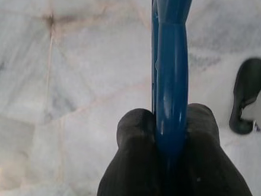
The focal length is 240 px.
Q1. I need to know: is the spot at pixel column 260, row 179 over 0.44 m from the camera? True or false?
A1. true

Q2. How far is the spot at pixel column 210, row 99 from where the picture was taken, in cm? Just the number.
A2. 62.7

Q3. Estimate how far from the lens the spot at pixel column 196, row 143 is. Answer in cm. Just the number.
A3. 6.7

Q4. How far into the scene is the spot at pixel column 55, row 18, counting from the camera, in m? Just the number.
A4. 0.692

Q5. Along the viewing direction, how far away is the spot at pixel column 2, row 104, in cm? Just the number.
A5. 76.2

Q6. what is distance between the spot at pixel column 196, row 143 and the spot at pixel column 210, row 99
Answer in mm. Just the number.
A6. 593

